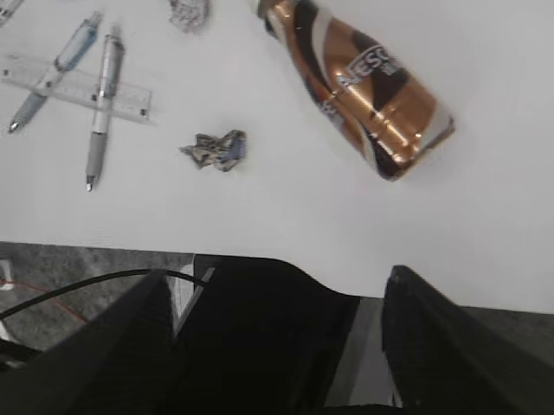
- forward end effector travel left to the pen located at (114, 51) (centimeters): 28.1
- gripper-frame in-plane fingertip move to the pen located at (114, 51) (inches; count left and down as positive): 5.1, -1.2
